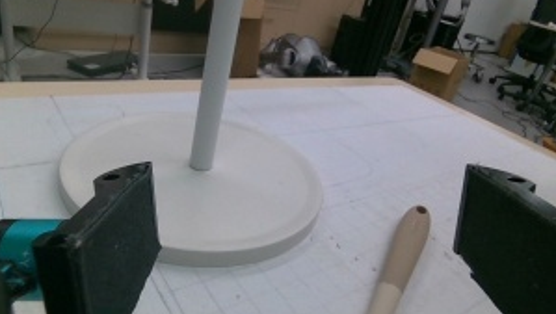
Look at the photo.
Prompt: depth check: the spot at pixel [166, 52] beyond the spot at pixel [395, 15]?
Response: Yes

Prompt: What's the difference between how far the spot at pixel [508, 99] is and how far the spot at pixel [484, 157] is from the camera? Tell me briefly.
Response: The spot at pixel [508, 99] is farther by 3.19 m.

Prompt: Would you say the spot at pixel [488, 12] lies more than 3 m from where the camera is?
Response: Yes

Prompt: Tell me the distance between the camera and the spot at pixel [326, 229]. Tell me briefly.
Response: Looks like 0.31 m.

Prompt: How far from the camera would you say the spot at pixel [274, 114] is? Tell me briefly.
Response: About 0.50 m.

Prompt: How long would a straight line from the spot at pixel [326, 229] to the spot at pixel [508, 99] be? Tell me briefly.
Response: approx 4.03 m

